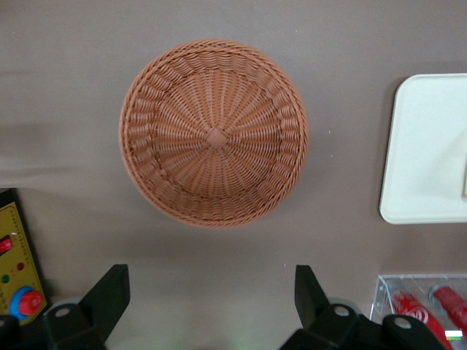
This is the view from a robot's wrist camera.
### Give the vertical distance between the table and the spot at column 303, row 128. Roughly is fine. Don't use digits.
six centimetres

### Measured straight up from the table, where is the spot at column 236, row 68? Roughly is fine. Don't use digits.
two centimetres

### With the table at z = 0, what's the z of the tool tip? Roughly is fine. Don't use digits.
thirty-five centimetres

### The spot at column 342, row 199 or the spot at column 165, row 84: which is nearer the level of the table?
the spot at column 342, row 199

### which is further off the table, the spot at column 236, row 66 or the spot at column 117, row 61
the spot at column 236, row 66

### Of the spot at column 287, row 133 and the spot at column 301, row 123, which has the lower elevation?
the spot at column 287, row 133

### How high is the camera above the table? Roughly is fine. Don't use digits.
forty-nine centimetres

